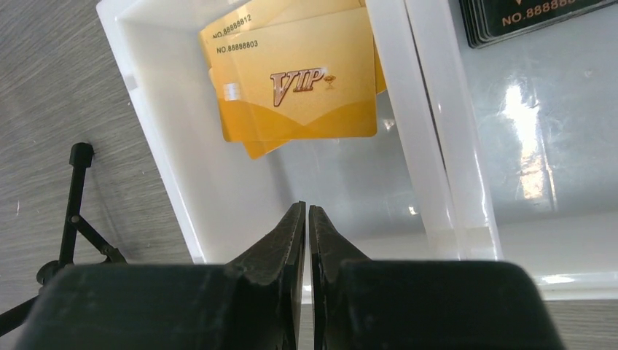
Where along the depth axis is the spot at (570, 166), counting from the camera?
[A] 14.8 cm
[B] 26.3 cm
A
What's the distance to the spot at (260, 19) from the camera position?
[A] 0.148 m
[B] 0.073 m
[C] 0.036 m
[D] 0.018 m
A
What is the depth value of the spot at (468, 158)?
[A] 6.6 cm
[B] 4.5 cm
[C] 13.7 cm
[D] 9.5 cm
D
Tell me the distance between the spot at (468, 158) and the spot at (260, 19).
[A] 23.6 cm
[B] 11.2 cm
B
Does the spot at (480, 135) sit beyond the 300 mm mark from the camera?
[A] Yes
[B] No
B
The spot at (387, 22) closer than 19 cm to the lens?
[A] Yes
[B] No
A
